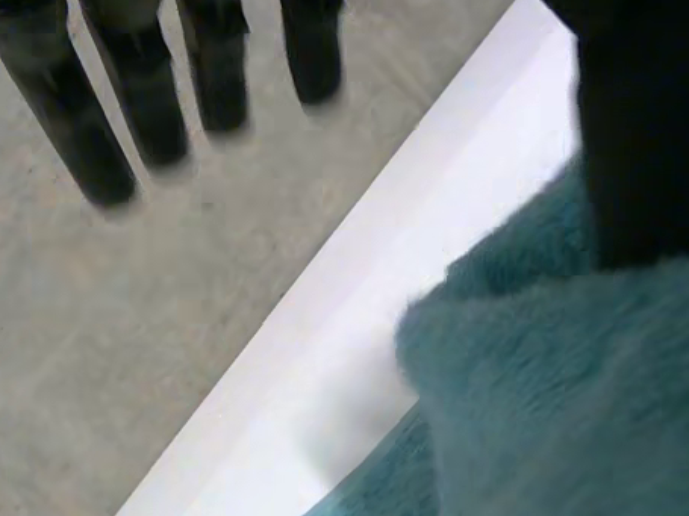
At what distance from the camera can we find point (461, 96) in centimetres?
50.6

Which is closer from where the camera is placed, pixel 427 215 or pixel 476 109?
pixel 427 215

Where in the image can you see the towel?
(595,512)

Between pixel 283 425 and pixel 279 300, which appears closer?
pixel 283 425

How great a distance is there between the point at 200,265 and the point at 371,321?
0.218 metres

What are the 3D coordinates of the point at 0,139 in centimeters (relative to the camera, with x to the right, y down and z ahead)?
(-26.3, -9.0, 45.2)

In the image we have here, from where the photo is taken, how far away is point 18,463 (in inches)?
17.85

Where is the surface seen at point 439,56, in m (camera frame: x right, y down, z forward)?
(0.088, -0.185, 0.568)

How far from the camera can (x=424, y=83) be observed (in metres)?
0.563

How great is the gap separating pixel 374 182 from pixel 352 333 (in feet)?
0.742

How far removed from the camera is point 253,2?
20.19 inches

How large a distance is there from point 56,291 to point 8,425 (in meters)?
0.114

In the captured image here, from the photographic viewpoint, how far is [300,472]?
28.0 cm

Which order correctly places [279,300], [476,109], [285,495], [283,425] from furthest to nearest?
[279,300] > [476,109] > [283,425] > [285,495]

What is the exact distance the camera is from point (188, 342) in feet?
1.625

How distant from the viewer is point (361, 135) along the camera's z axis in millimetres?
544

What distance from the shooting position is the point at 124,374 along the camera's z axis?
0.479 meters

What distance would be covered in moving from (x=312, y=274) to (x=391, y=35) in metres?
0.232
